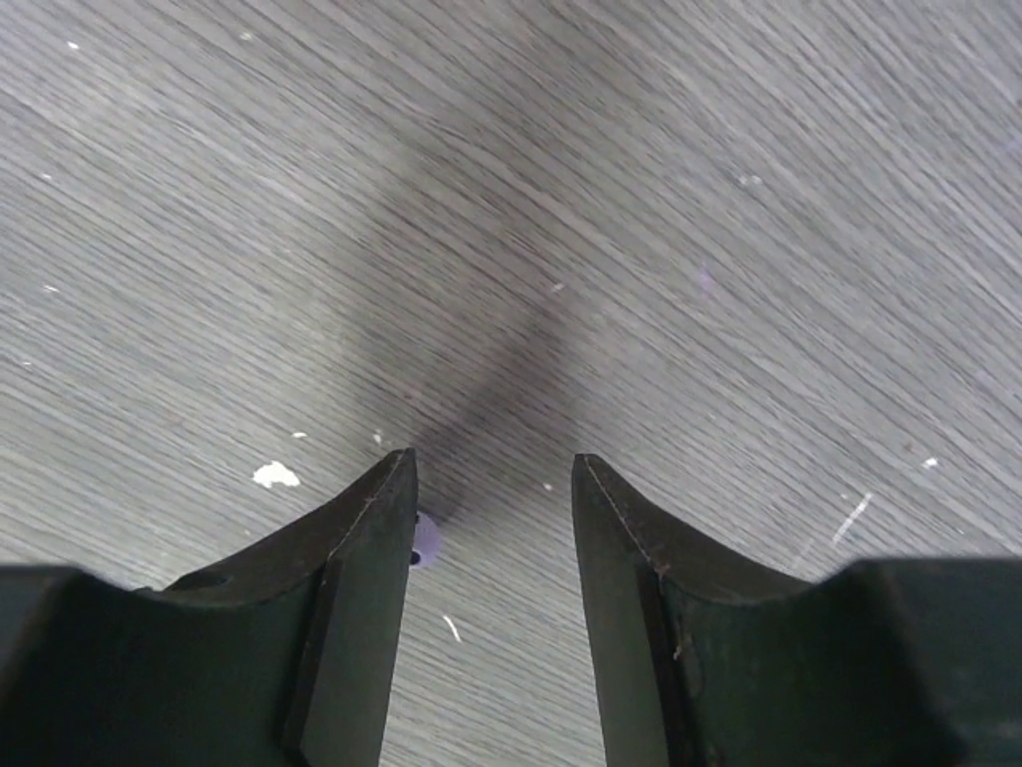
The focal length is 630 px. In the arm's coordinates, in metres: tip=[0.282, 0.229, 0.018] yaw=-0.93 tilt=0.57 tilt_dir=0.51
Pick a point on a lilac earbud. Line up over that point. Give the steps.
Lilac earbud: pixel (427, 534)
Going straight down, the gripper lands at: (491, 454)
Gap right in the image ≈ -0.017 m
Gap up in the image ≈ -0.022 m
Image right, in the arm's axes = (cos(yaw), sin(yaw)) = (cos(-0.93), sin(-0.93)) = (0.598, -0.802)
Image up, in the arm's axes = (-sin(yaw), cos(yaw)) = (0.802, 0.598)
Move = gap right * image right + gap up * image up = -0.017 * (0.598, -0.802) + (-0.022) * (0.802, 0.598) = (-0.028, 0.000) m
New position = tip + move = (0.282, 0.229) + (-0.028, 0.000) = (0.254, 0.229) m
Length of the move = sqrt((-0.028)^2 + 0.000^2) = 0.028 m
Lined up before the move (within 0.02 m)? 0.028 >= 0.02, so no
